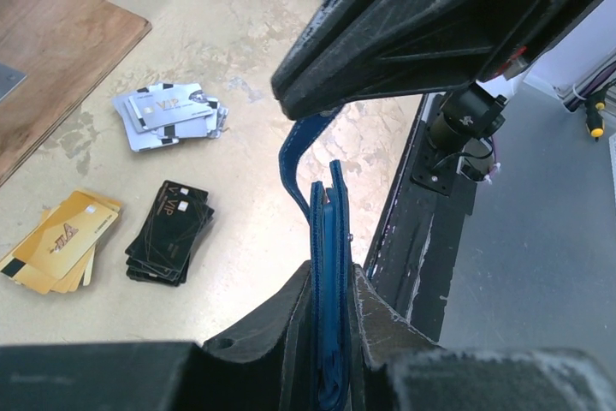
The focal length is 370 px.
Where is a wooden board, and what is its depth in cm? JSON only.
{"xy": [62, 40], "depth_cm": 49.4}
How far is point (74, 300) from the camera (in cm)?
38.8
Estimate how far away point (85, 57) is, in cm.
49.5
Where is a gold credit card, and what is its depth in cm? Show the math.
Location: (57, 243)
Edge pixels: (48, 218), (84, 253)
Size in the image = √((84 − 48)² + (253 − 218)²) = 50 px
Physical size ≈ 5.5 cm
Depth = focal length × physical size / size in the image = 370 × 5.5 / 50 = 40.7 cm
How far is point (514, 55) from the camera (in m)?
0.140
